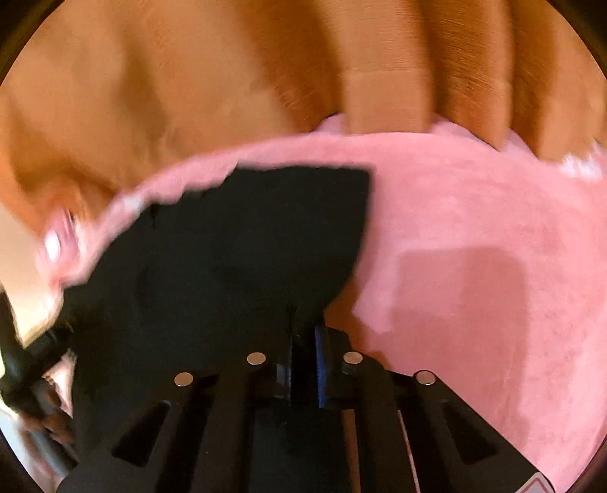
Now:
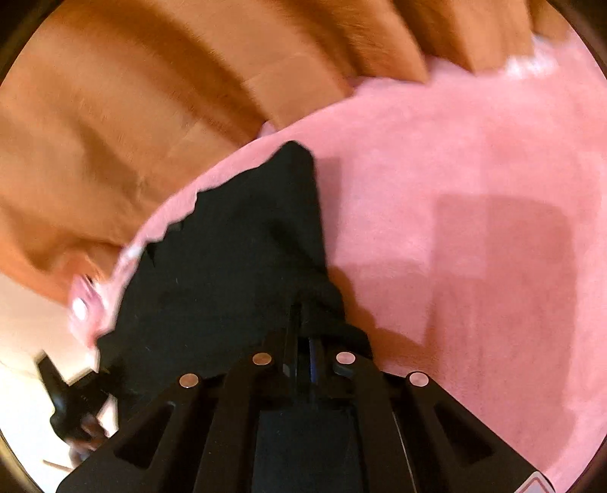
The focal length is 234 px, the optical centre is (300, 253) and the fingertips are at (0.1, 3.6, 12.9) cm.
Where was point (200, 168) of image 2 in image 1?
[246, 139]
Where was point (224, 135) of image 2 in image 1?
[288, 114]
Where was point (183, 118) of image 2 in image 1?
[254, 80]
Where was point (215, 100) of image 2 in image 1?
[296, 74]
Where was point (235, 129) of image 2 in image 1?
[300, 111]
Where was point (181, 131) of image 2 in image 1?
[245, 91]
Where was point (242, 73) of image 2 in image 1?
[345, 62]
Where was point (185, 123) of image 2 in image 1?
[253, 86]
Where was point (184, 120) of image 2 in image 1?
[254, 82]
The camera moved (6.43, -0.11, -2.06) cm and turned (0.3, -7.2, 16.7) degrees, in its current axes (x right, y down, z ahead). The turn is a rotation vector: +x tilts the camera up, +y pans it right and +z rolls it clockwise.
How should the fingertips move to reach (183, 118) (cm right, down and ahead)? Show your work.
Same point in image 1: (254, 80)
Lens distortion: too large to triangulate
Estimated depth ~ 21.8 cm
Right of the camera ~ -13.7 cm
Down from the camera ~ -15.9 cm
Offset = (right, down, depth) - fingertips = (-13.7, -15.9, 21.8) - (0.1, 3.6, 12.9) = (-13.8, -19.5, 8.9) cm
Between the fingers? no
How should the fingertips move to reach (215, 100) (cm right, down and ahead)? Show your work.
Same point in image 1: (296, 74)
Lens distortion: too large to triangulate
Estimated depth ~ 22.3 cm
Right of the camera ~ -10.1 cm
Down from the camera ~ -18.3 cm
Offset = (right, down, depth) - fingertips = (-10.1, -18.3, 22.3) - (0.1, 3.6, 12.9) = (-10.2, -21.9, 9.4) cm
Between the fingers? no
